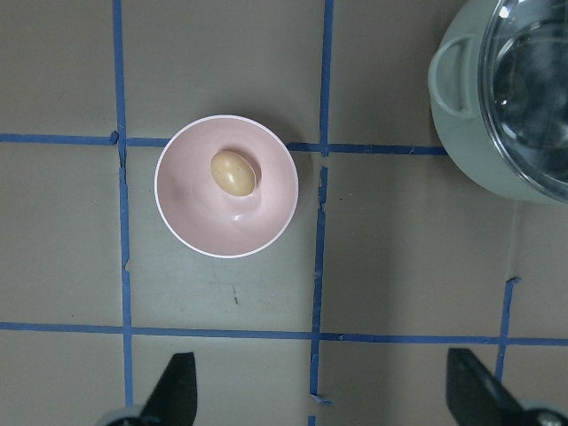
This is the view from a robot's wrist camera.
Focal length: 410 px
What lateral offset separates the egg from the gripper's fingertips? left by 72 millimetres
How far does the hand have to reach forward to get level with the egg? 299 millimetres
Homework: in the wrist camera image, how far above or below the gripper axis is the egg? up by 74 millimetres
